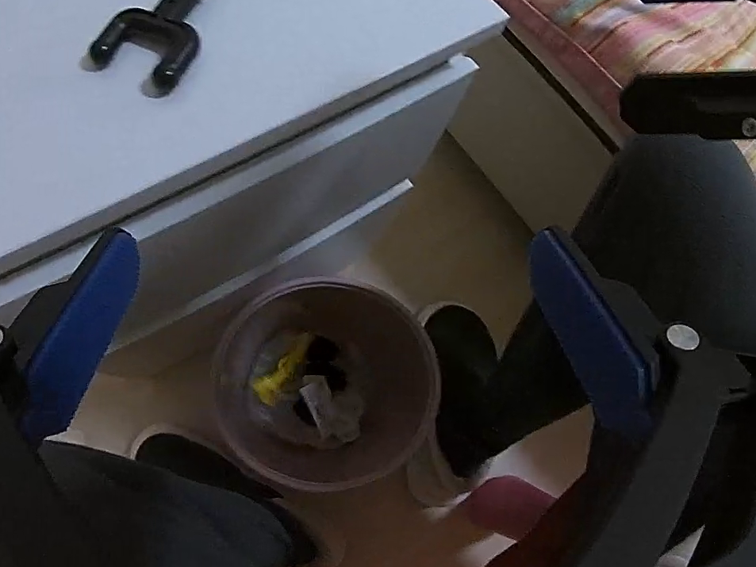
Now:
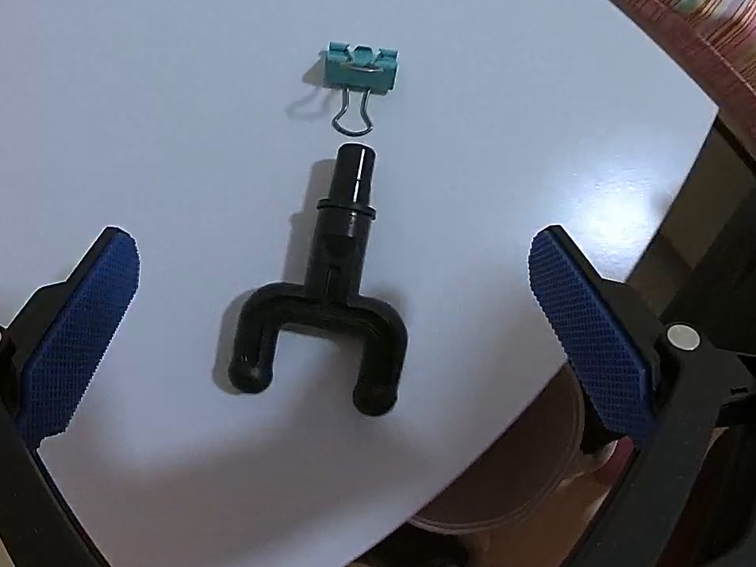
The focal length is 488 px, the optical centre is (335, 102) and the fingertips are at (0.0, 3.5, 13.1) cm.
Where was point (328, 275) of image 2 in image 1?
[166, 4]
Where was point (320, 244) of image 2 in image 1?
out of view
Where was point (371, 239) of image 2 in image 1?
[203, 6]
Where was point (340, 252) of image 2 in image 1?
out of view
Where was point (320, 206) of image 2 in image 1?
out of view
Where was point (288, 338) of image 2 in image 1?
[130, 48]
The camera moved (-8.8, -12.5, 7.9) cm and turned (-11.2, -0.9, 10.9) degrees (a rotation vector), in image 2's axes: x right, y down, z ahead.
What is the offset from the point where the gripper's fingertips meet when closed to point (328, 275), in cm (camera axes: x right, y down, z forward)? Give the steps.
Same point in image 1: (166, 4)
Lens distortion: small
Corrected for the turn = (166, 4) rotated by (11.2, 0.9, -10.9) degrees = (140, -63)
Parallax in y = -63 - 275 = -338 px
Pixels from centre = -63 - 102 = -165 px
Depth = (focal length * move down - pixels from centre * move ahead) / parallax = (488 * (-12.5) - (-165) * 7.9) / (-338) = (-6100 - (-1303.5)) / (-338) = -4796.5 / (-338) = 14.2 cm
Right of the camera ≈ -0.2 cm
Down from the camera ≈ 5.3 cm
Offset = (right, down, depth) - fingertips = (-0.2, 5.3, 14.2) - (0.0, 3.5, 13.1) = (-0.2, 1.8, 1.1) cm
Between the fingers? no
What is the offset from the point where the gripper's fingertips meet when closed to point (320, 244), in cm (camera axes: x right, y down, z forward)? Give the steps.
Same point in image 1: out of view, so can't triangulate
Estimated depth ≈ 14.0 cm
Right of the camera = (x - centre x) * depth / focal length = (320 - 335) * 14.0 / 488 = -0.4 cm
Down from the camera = (y - centre y) * depth / focal length = (244 - 102) * 14.0 / 488 = 4.1 cm
Offset = (right, down, depth) - fingertips = (-0.4, 4.1, 14.0) - (0.0, 3.5, 13.1) = (-0.4, 0.6, 0.9) cm
Between the fingers? maybe
